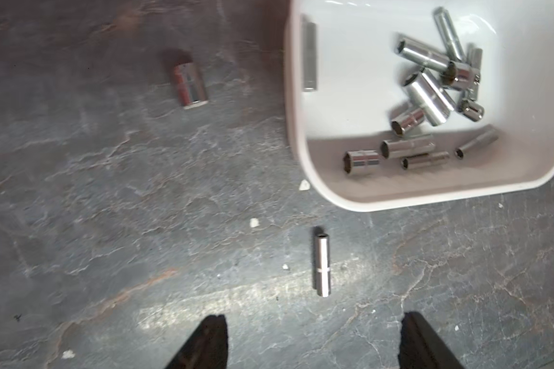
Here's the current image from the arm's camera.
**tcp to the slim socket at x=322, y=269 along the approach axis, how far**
13.0 centimeters or so.

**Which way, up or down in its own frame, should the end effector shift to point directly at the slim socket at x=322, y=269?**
It's down.

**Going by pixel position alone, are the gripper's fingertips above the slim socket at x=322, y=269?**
No.

